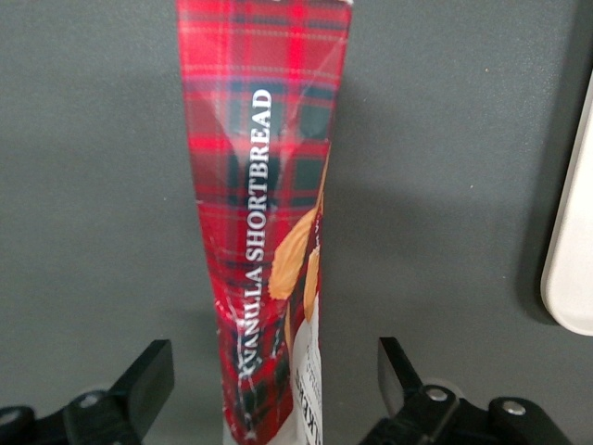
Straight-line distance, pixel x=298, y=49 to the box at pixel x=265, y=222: 0.036 meters.
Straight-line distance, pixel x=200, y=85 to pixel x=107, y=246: 0.159 meters.
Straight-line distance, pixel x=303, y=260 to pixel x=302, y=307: 0.021 meters.
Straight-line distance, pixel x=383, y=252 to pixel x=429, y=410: 0.115 meters.
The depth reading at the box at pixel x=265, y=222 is 0.080 meters.
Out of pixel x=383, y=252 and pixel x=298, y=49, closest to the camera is pixel x=298, y=49.
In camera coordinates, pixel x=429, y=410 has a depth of 0.097 meters.
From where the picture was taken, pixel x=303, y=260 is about 0.092 meters away.
